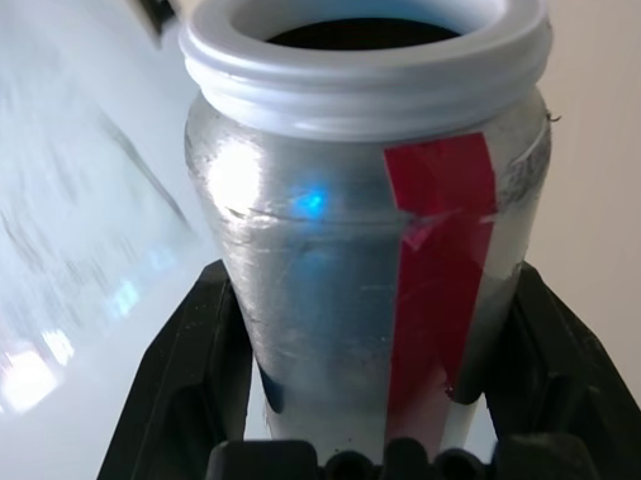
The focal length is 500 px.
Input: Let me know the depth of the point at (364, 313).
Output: Around 7.1 cm
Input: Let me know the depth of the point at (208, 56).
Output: Around 6.3 cm
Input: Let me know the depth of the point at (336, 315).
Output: Around 7.2 cm
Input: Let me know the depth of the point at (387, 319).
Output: Around 7.2 cm
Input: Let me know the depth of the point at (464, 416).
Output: Around 9.6 cm
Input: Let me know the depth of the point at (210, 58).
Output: Around 6.3 cm
